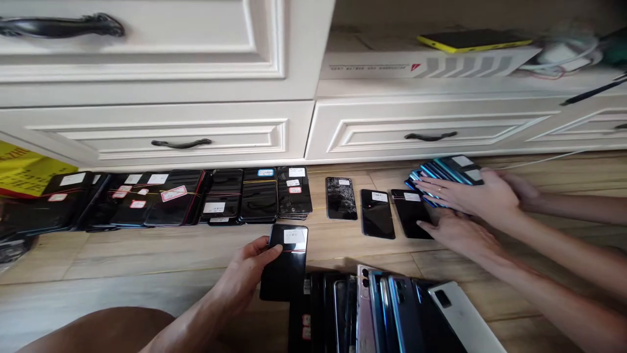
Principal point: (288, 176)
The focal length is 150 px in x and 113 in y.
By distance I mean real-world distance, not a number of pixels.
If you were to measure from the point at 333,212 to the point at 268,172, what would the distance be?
22.0cm

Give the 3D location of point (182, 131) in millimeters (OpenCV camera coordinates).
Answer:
(-188, -106, 271)

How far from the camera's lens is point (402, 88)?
0.848 ft

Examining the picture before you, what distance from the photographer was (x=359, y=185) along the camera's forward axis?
0.46 meters

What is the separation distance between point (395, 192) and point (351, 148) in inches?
9.48

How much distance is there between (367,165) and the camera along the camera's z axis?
50.3cm

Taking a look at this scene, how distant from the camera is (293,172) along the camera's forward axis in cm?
39.1

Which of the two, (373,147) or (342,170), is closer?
(373,147)

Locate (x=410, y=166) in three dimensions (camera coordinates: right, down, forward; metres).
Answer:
(0.405, -0.045, 0.505)

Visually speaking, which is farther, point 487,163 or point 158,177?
point 487,163

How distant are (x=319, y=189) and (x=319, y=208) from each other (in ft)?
0.24

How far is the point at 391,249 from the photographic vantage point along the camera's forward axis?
359mm

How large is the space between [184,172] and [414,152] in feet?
1.81

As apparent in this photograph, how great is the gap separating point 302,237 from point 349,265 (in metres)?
0.15

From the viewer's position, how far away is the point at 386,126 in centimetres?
28.5

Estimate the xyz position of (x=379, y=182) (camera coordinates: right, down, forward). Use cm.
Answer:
(27.8, 2.4, 46.6)

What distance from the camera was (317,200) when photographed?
1.390 ft

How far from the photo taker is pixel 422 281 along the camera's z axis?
0.32 m

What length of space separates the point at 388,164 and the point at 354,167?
0.395 feet

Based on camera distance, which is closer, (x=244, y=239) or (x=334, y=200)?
(x=244, y=239)

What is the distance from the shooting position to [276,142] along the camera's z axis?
12.62 inches
